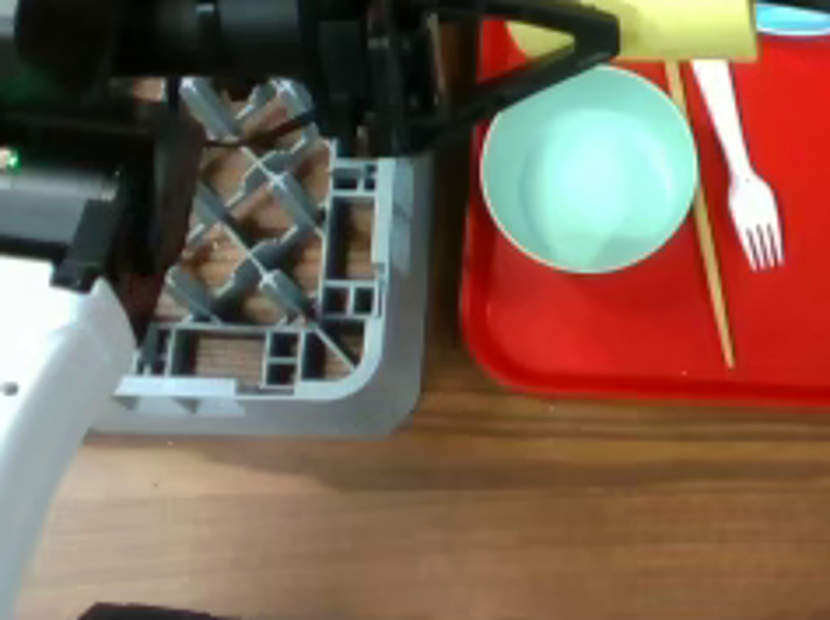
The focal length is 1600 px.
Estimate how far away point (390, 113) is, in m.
0.509
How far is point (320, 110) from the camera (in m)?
0.521
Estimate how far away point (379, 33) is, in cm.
49.4
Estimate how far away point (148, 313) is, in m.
0.546
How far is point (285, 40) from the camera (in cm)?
53.4
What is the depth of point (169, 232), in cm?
53.9
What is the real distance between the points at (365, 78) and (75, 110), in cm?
10.8
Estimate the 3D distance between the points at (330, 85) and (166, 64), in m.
0.062
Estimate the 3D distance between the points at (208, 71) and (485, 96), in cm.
10.2
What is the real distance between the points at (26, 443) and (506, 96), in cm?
17.9
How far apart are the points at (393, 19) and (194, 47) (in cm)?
8.6
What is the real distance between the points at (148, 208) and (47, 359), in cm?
6.3
